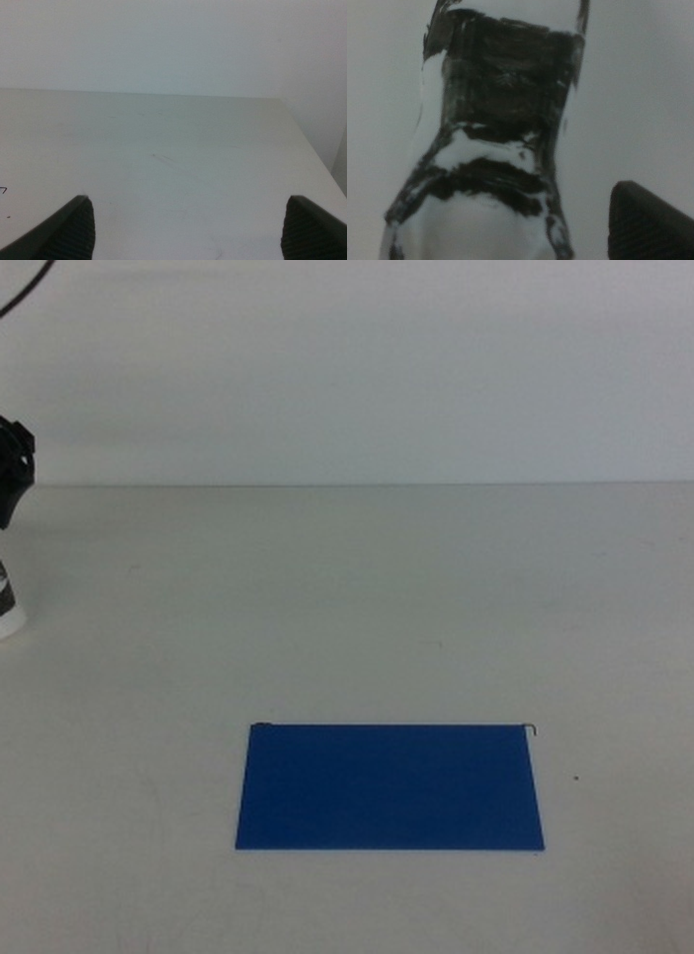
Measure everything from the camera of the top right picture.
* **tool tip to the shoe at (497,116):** 2.9 cm
